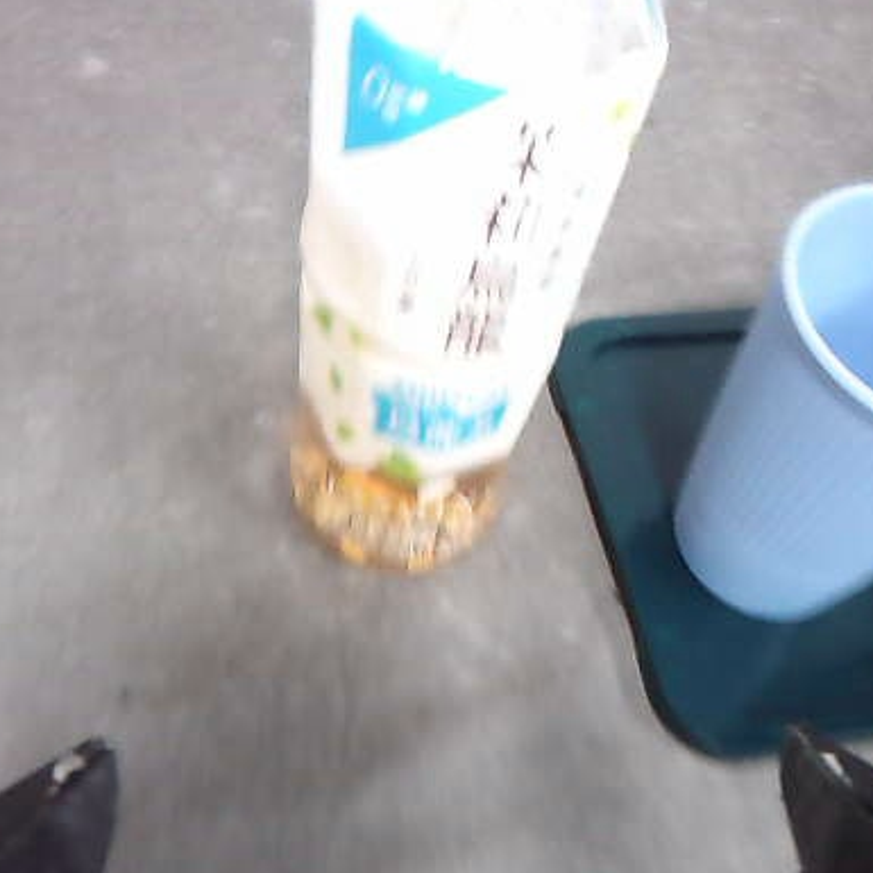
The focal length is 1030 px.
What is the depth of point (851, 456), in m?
0.242
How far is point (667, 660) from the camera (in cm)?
30.9
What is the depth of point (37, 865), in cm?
10.2
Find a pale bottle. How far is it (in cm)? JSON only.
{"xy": [459, 268], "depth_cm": 20.5}
